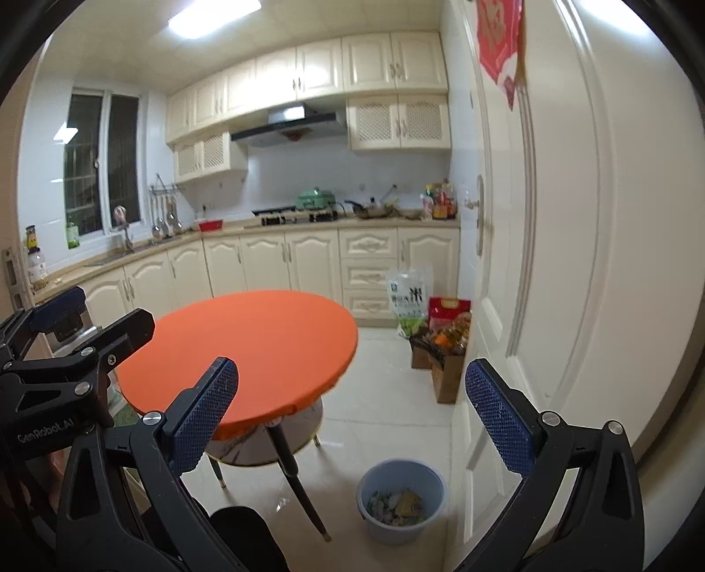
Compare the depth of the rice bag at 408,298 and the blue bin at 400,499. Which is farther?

rice bag

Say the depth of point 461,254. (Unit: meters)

1.7

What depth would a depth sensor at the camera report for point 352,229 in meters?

1.9

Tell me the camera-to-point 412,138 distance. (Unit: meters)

1.8

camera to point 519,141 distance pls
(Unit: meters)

0.4

